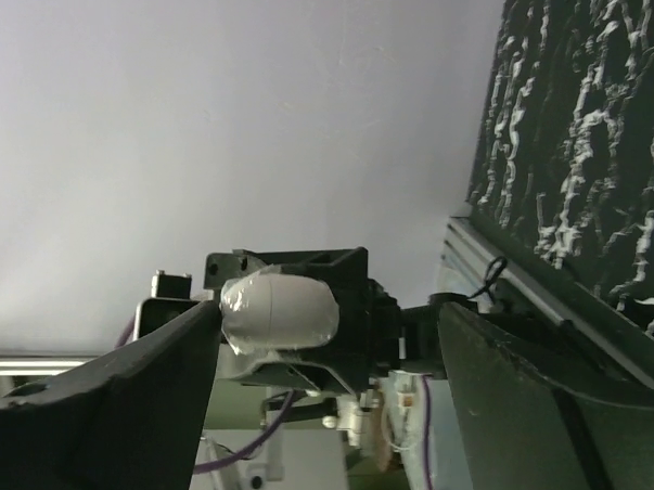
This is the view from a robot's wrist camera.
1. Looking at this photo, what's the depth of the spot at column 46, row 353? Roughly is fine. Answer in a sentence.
The spot at column 46, row 353 sits about 0.79 metres away.
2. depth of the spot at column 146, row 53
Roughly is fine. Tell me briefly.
About 0.61 metres from the camera.
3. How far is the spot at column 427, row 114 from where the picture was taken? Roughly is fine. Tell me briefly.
Looks like 0.66 metres.
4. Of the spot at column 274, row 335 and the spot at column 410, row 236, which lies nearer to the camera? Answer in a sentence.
That's the spot at column 274, row 335.
